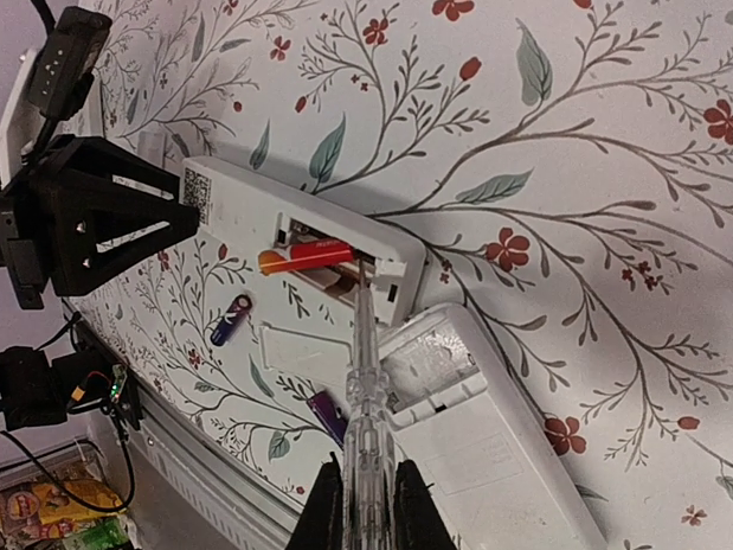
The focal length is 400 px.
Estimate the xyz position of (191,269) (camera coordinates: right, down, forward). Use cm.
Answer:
(-11.7, -0.3, 25.4)

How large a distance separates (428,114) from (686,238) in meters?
0.10

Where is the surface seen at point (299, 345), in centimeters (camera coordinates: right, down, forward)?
(-3.4, 3.6, 20.3)

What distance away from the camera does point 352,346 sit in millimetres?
183

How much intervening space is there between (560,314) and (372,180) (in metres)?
0.09

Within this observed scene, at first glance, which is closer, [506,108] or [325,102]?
[506,108]

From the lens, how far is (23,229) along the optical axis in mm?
140

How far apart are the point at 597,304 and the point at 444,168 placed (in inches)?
2.84

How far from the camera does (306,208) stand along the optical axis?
0.16 meters

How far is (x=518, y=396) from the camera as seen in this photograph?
13.1 centimetres

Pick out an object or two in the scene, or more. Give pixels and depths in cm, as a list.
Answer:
- loose white cover [307, 350]: 20.0 cm

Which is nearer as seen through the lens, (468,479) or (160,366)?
(468,479)

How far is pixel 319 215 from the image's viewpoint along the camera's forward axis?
155mm

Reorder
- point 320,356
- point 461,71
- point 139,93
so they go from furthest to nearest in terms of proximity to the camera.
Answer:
point 139,93
point 320,356
point 461,71

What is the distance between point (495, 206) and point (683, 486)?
130 millimetres

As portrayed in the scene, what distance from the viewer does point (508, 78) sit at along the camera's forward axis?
123mm

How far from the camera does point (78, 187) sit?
15.4cm

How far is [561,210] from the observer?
121mm
